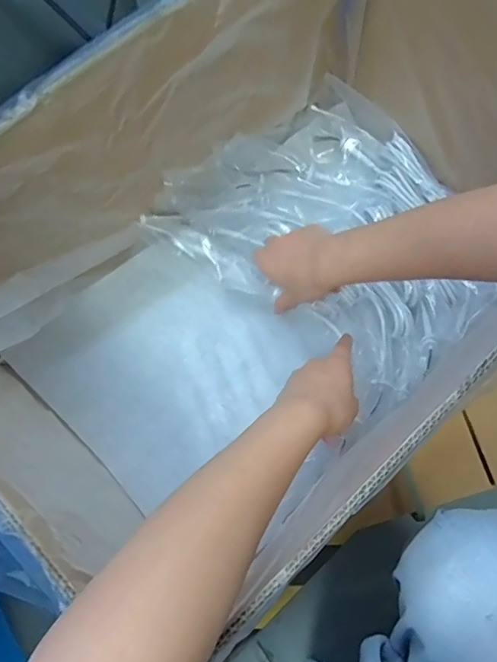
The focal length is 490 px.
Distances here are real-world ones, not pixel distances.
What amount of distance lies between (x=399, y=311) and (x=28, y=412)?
0.371 meters

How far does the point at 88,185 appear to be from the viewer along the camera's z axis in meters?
0.454

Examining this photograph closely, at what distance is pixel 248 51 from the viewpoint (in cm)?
47.6

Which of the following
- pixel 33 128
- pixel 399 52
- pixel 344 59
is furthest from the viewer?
pixel 344 59

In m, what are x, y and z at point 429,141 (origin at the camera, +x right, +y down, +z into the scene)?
(0.207, -0.209, 0.548)

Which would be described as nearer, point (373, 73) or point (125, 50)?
point (125, 50)

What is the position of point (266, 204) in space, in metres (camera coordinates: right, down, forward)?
(0.025, -0.139, 0.568)

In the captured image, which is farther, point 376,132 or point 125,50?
point 376,132

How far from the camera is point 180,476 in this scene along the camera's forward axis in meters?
0.510

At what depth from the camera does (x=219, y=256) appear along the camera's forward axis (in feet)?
1.766

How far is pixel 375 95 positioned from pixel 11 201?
1.302ft

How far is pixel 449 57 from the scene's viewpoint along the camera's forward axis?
18.28 inches

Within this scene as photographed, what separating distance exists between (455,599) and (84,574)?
223mm

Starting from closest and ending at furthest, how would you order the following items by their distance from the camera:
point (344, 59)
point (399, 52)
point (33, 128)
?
point (33, 128) < point (399, 52) < point (344, 59)

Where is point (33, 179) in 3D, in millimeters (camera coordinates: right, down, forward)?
(-160, -112, 408)

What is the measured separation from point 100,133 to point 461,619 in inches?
17.40

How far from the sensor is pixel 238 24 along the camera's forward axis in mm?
443

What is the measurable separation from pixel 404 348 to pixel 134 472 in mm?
305

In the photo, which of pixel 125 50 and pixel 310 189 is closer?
pixel 125 50

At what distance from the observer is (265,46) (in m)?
0.484

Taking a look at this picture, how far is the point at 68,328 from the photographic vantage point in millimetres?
518

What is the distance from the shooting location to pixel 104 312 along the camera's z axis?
0.538m

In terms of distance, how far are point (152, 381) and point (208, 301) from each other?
110 millimetres
